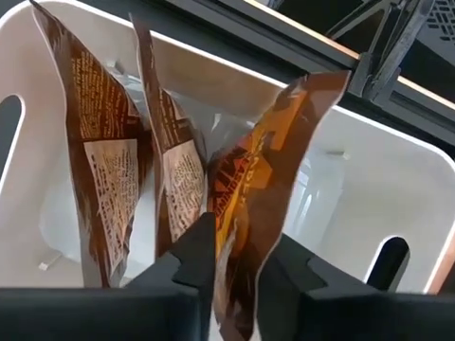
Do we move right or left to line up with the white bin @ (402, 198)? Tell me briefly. Right, that's it.
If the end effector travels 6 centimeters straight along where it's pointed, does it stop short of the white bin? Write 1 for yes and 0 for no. 0
